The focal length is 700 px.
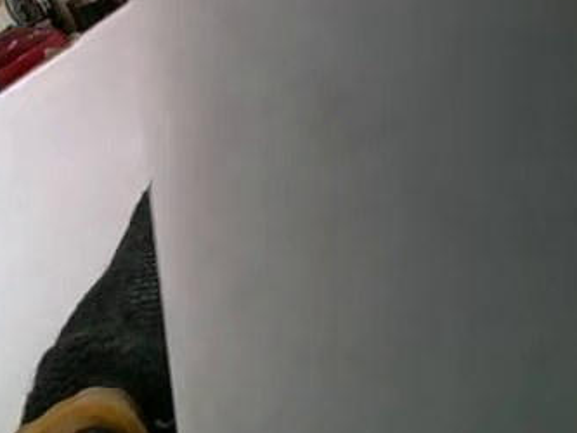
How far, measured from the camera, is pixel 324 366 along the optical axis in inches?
2.26

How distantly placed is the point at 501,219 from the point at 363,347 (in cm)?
1.5

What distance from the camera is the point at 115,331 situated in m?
0.070

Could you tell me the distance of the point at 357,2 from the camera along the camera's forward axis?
0.045m

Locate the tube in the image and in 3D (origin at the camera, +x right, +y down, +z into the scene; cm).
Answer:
[468, 137], at (1.2, -0.5, 4.7)

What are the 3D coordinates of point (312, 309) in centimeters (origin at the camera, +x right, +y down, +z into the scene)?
(0.2, 0.7, 5.5)

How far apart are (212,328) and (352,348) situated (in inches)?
0.49

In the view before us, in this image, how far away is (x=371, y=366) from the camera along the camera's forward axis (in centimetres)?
5.7

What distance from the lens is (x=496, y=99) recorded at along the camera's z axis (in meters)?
0.046

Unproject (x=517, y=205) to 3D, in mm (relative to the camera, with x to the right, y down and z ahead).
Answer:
(16, -1, 49)

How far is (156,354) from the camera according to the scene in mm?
69

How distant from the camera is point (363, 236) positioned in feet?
0.170

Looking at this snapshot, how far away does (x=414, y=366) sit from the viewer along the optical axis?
56 millimetres

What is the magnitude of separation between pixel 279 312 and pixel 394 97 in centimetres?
2.0
